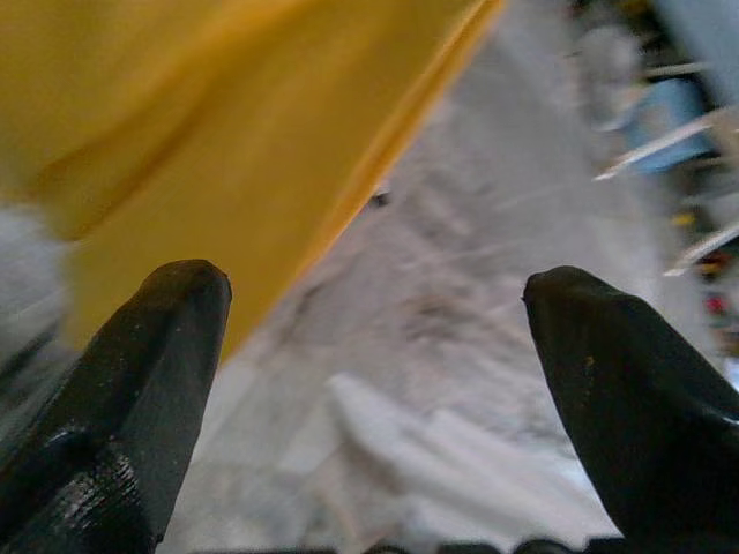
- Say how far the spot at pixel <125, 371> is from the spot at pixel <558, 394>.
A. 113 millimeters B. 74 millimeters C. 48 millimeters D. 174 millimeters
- B
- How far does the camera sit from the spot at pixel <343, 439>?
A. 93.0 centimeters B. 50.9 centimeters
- A
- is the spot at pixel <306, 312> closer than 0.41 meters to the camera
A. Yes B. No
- B
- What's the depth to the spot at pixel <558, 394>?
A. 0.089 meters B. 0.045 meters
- A
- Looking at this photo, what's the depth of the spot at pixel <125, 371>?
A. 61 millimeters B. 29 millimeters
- A
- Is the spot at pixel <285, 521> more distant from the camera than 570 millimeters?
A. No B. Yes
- B
